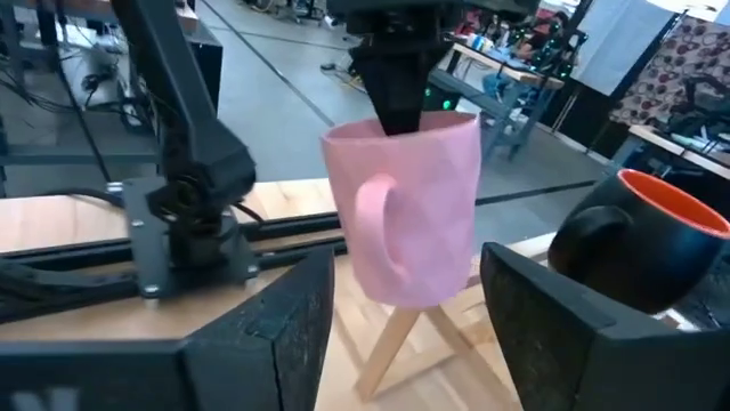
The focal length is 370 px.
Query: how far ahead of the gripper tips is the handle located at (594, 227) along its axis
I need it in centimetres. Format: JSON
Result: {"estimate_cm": 16.0}
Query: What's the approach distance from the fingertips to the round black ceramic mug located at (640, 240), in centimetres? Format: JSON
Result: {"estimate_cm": 15.2}
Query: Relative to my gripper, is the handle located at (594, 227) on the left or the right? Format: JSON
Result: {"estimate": "right"}
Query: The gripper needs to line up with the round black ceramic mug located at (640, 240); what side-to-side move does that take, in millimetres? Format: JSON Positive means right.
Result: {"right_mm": 198}
